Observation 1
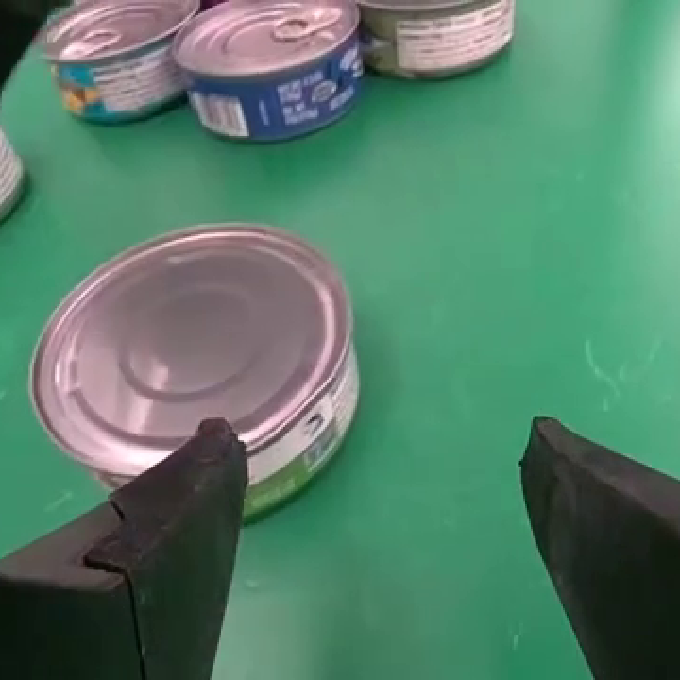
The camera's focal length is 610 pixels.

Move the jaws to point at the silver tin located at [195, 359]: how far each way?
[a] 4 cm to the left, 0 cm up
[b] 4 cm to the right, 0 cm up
[a] 4 cm to the left, 0 cm up
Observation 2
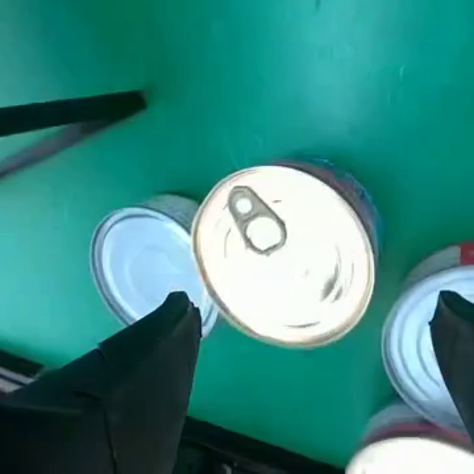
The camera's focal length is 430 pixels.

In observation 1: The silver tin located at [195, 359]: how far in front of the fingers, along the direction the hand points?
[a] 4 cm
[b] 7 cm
[a] 4 cm
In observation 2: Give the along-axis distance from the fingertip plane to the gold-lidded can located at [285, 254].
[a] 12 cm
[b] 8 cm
[b] 8 cm
